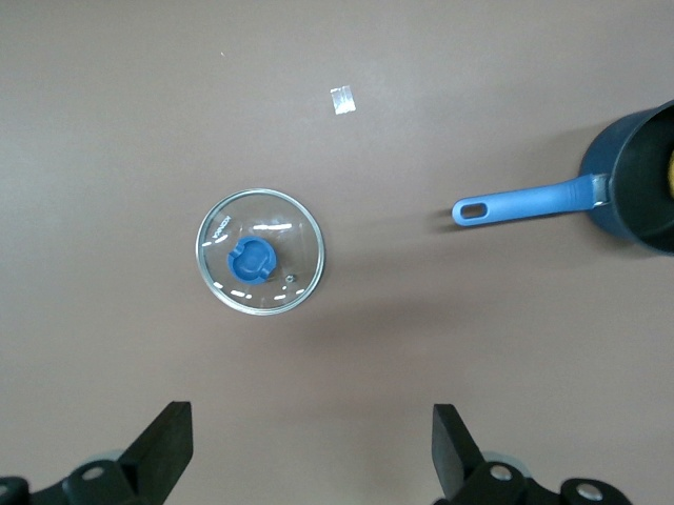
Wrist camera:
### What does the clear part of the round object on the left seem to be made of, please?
It seems to be made of glass.

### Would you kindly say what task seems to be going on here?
Possibly putting the lid on the pot

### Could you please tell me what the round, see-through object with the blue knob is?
A pot lid

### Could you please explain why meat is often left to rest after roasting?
Resting helps the meat hold on to its juices when it is cut.

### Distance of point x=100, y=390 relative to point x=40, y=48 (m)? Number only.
0.471

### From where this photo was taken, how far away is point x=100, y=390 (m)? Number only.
0.603

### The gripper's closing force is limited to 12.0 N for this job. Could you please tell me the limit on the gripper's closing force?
The gripper's closing force is limited to 12.0 N.

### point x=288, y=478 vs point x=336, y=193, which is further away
point x=288, y=478

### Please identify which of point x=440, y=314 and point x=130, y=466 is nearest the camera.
point x=130, y=466

